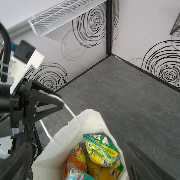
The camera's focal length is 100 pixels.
how do i move the hand so it points straight at the green-yellow packet located at (101, 151), left/right and up/down The move is 7.4 cm to the right and 21.2 cm down.
How far ahead of the fingertips is the green-yellow packet located at (101, 151), measured along the gripper's pointing direction? Estimated 13.9 cm.
